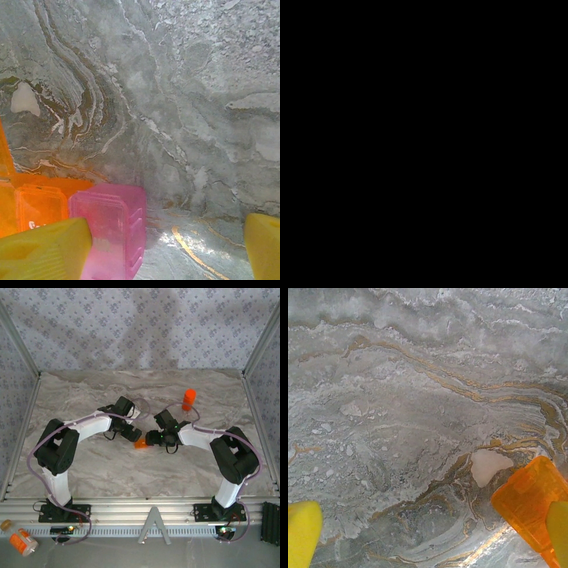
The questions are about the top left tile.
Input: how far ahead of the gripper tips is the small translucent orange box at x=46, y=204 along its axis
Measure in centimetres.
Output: 1.2cm
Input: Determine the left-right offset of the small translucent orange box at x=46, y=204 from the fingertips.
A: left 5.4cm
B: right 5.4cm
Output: A
